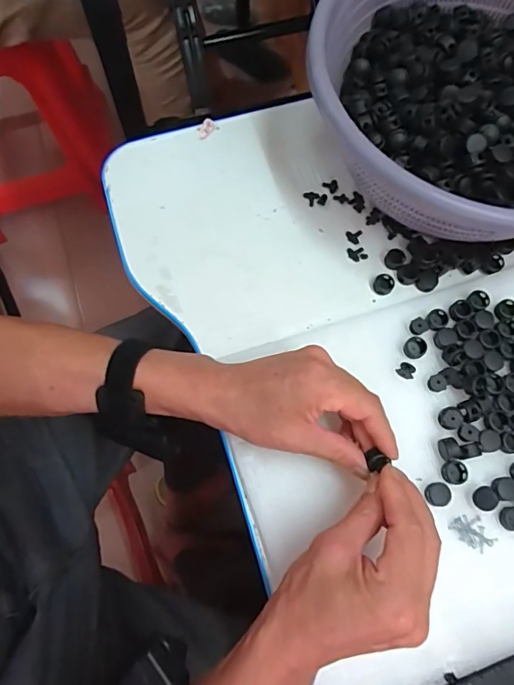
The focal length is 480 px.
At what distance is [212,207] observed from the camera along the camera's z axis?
443 millimetres

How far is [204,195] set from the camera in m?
0.45

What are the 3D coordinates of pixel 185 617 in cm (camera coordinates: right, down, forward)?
(-7.6, 29.1, 50.4)

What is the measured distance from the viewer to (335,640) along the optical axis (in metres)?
0.27

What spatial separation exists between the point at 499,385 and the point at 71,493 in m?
0.42

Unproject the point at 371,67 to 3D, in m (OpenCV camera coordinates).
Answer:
(0.100, -0.241, 0.416)

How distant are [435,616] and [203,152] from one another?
17.05 inches

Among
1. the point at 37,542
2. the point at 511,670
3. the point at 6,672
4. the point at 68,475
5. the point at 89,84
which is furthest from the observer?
the point at 89,84

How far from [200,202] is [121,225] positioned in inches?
2.98

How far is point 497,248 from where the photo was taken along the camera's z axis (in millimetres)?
423

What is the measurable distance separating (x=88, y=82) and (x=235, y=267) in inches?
38.81

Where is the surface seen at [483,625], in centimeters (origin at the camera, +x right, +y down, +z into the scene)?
(15.8, 19.6, 33.0)

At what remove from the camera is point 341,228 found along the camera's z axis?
17.22 inches

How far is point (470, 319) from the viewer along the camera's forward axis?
0.39m

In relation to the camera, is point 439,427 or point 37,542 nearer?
point 439,427

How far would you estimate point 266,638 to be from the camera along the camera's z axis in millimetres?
284

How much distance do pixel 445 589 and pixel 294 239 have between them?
0.30 meters

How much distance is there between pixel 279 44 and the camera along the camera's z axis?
1.20 metres

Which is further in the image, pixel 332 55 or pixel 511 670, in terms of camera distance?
pixel 332 55

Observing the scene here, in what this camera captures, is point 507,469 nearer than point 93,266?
Yes

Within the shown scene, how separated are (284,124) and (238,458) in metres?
0.32

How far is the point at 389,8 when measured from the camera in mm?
432

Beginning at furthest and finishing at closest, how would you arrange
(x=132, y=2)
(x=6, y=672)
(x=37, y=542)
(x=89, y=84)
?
1. (x=89, y=84)
2. (x=132, y=2)
3. (x=37, y=542)
4. (x=6, y=672)
